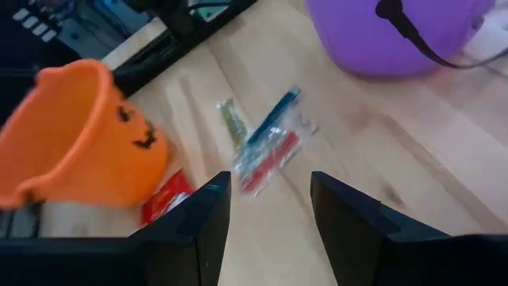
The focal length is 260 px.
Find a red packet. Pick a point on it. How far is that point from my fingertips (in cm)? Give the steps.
Where the fingertips would meet: at (277, 185), depth ≈ 10.9 cm
Red packet: at (177, 190), depth ≈ 31.2 cm
Forward = object depth - fingertip depth = 31.2 - 10.9 = 20.3 cm
Right of the fingertips ≈ -10.1 cm
Down from the fingertips ≈ 4.0 cm
Distance = sqrt(forward^2 + right^2 + down^2) = sqrt(20.3^2 + (-10.1)^2 + 4.0^2) = 23.0 cm
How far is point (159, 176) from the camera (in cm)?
32.7
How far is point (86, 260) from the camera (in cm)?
3.3
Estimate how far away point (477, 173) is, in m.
0.20
